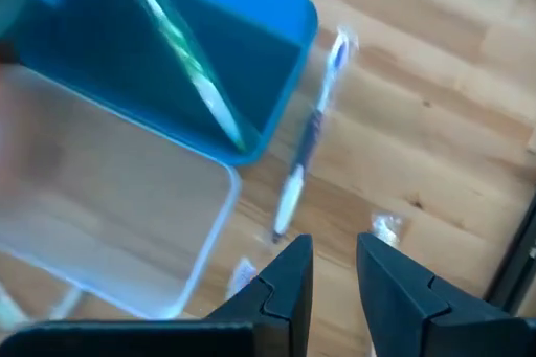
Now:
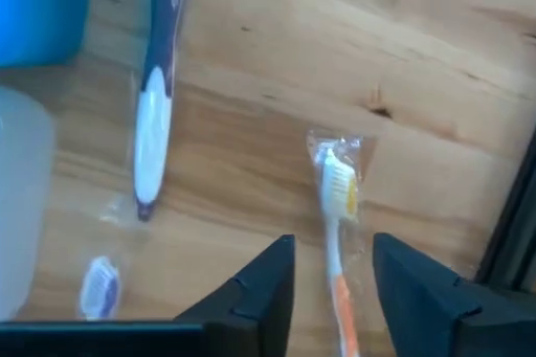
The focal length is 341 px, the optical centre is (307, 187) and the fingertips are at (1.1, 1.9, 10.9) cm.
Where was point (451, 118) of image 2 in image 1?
[461, 215]
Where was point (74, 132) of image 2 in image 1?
[251, 191]
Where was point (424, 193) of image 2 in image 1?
[439, 258]
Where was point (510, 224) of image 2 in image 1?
[495, 288]
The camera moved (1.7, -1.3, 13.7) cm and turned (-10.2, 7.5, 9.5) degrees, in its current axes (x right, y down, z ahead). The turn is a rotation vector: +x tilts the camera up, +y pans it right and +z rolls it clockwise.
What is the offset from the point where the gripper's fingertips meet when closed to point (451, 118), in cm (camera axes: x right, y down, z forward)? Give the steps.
In image 1: (461, 215)
Lens distortion: small
With the camera's turn undone = (461, 215) rotated by (10.2, -7.5, -9.5) degrees = (408, 133)
Parallax in x = 408 − 451 = -43 px
Pixels from centre = 408 − 307 = 101 px
Depth = (focal length × move right − pixels from centre × move ahead) / parallax = (341 × 1.7 − 101 × 13.7) / (-43) = (579.7 − 1383.7) / (-43) = -804 / (-43) = 18.7 cm
Right of the camera = (x − centre x) × depth / focal length = (451 − 307) × 18.7 / 341 = 7.9 cm
Down from the camera = (y − centre y) × depth / focal length = (118 − 187) × 18.7 / 341 = -3.8 cm
From the fingertips = (right, down, depth) − fingertips = (7.9, -3.8, 18.7) − (1.1, 1.9, 10.9) = (6.8, -5.7, 7.8) cm
If I closed now, would that point be between the fingertips? no
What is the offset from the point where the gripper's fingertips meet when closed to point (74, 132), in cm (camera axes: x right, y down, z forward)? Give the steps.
In image 1: (251, 191)
Lens distortion: small
With the camera's turn undone = (251, 191) rotated by (10.2, -7.5, -9.5) degrees = (199, 143)
Parallax in x = 199 − 74 = 125 px
Pixels from centre = 199 − 307 = -108 px
Depth = (focal length × move right − pixels from centre × move ahead) / parallax = (341 × 1.7 − (-108) × 13.7) / 125 = (579.7 − (-1479.6)) / 125 = 2059.3 / 125 = 16.5 cm
Right of the camera = (x − centre x) × depth / focal length = (74 − 307) × 16.5 / 341 = -11.3 cm
Down from the camera = (y − centre y) × depth / focal length = (132 − 187) × 16.5 / 341 = -2.7 cm
From the fingertips = (right, down, depth) − fingertips = (-11.3, -2.7, 16.5) − (1.1, 1.9, 10.9) = (-12.4, -4.6, 5.6) cm
If I closed now, would that point be between the fingertips? no
